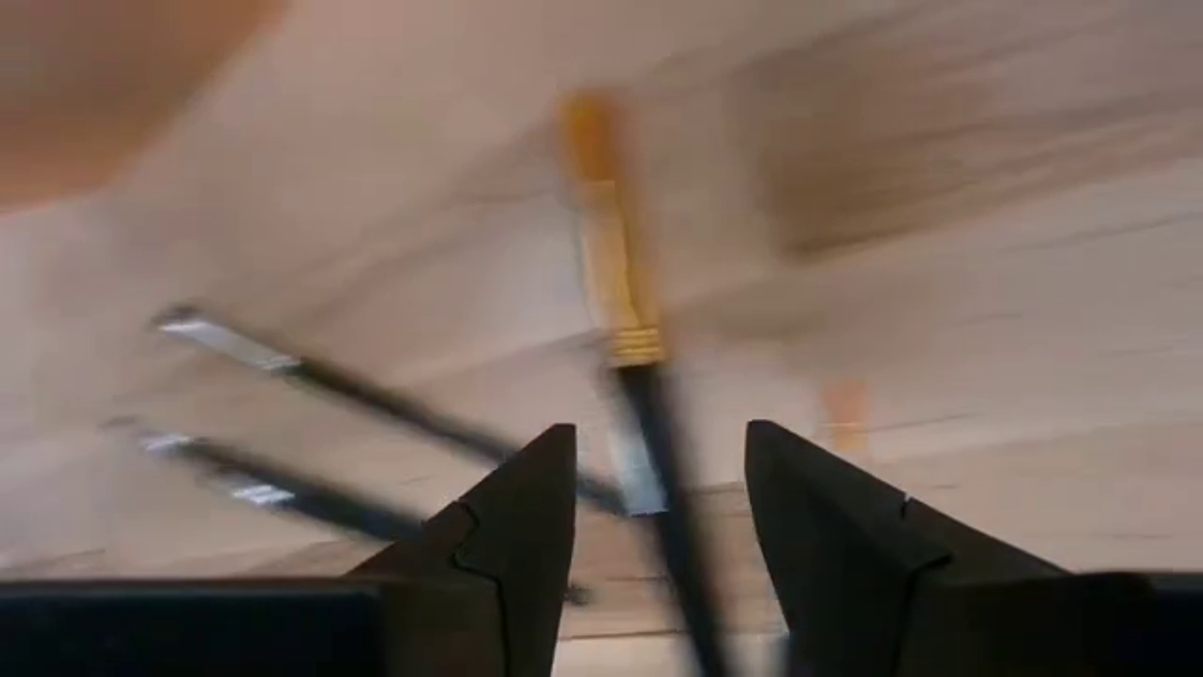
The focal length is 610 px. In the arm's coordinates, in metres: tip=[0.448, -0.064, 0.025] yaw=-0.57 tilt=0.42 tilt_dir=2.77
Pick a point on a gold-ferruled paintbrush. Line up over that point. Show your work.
Gold-ferruled paintbrush: pixel (615, 283)
Spot straight below the gripper: (714, 373)
Offset right in the picture ≈ -0.022 m
Offset up in the picture ≈ 0.019 m
Picture right, in the arm's axes = (cos(yaw), sin(yaw)) = (cos(-0.57), sin(-0.57)) = (0.842, -0.540)
Picture up, in the arm's axes = (-sin(yaw), cos(yaw)) = (0.540, 0.842)
Move = offset right * picture right + offset up * picture up = -0.022 * (0.842, -0.540) + 0.019 * (0.540, 0.842) = (-0.008, 0.028) m
Target = tip + move = (0.448, -0.064) + (-0.008, 0.028) = (0.440, -0.036) m
Distance to move = sqrt((-0.008)^2 + 0.028^2) = 0.029 m
Lined up already (within 0.02 m)? 0.029 >= 0.02, so no
